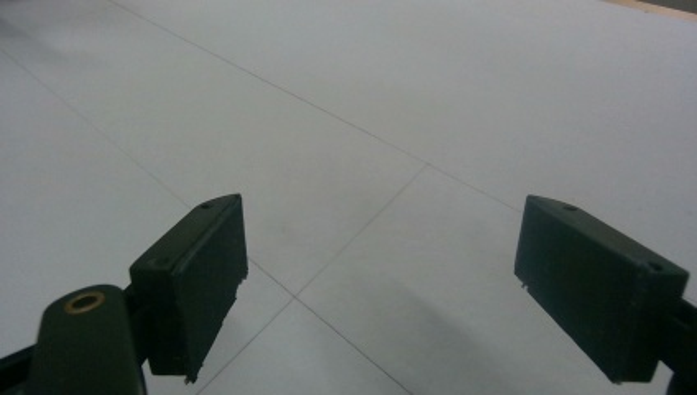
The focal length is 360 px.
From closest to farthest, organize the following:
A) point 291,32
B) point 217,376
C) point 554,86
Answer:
point 217,376 → point 554,86 → point 291,32

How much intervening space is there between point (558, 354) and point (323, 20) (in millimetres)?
276

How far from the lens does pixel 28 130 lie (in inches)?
7.37

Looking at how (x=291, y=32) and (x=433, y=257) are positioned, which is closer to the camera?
(x=433, y=257)

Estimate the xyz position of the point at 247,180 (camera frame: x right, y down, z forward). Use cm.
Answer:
(-4.7, -0.8, 16.8)

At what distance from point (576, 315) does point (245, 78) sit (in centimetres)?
21.5

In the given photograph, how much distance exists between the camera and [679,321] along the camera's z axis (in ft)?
0.21

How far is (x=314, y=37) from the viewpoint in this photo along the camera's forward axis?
27.0cm

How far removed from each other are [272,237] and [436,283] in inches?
2.65

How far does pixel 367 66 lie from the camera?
24.1cm

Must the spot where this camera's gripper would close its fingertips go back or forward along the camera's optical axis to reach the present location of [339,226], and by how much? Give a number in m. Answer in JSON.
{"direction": "forward", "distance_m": 0.039}

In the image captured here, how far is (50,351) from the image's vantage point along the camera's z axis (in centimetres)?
4.9

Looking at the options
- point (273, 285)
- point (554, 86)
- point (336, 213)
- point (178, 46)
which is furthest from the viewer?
point (178, 46)

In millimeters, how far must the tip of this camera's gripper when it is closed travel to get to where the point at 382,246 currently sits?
35

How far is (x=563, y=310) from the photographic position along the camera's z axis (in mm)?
84

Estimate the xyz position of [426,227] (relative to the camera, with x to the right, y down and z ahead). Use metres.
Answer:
(0.033, 0.013, 0.152)

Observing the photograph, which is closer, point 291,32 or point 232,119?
point 232,119

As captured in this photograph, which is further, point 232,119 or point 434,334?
point 232,119

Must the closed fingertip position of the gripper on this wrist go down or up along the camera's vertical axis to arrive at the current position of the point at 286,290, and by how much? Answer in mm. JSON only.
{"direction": "down", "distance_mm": 28}

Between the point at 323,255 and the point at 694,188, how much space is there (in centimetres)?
18.1

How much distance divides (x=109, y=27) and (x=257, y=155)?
0.649 feet

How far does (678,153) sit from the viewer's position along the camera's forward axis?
18.9 centimetres

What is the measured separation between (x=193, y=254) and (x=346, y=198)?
0.10 metres

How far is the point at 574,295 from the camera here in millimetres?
80

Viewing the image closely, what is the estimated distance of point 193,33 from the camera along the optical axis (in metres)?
0.27

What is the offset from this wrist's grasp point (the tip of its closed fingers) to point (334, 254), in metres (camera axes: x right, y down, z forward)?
(-0.014, 0.016, 0.029)

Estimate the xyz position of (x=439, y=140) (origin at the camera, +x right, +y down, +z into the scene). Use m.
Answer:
(0.049, -0.030, 0.191)
